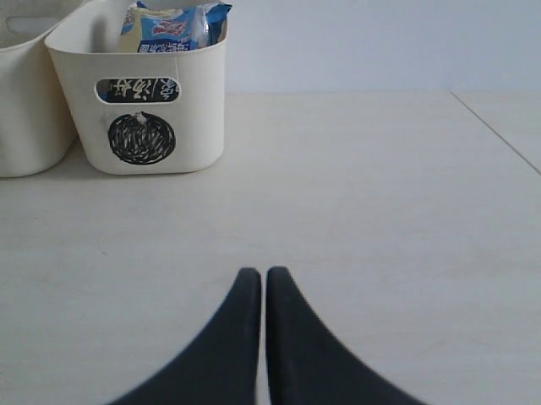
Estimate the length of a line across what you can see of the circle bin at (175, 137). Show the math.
Real size ≈ 15.6 cm
Edges: (62, 87), (224, 87)
Size in pixels = 224 − 62 = 162 px
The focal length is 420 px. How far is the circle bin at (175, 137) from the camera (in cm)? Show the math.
Depth = focal length × real size / size in pixels = 420 × 15.6 / 162 = 40.4 cm
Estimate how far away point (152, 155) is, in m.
0.448
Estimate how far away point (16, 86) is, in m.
0.404
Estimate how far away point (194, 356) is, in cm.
7.3
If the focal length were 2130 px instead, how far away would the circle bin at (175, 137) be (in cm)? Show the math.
Depth = focal length × real size / size in pixels = 2130 × 15.6 / 162 = 205.1 cm
